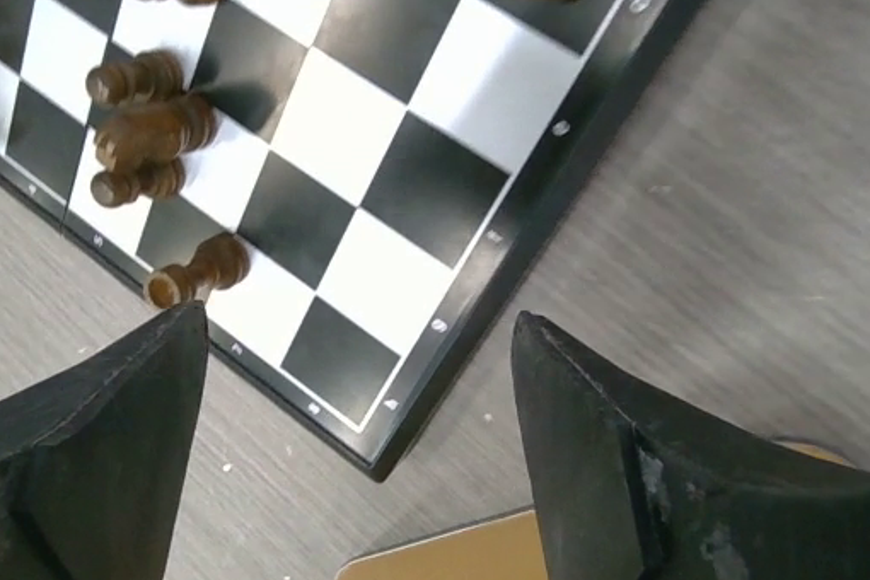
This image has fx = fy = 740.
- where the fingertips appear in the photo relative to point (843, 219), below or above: below
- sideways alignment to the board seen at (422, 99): 0.6 inches right
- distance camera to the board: 7.4 inches
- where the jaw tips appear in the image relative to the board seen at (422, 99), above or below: below
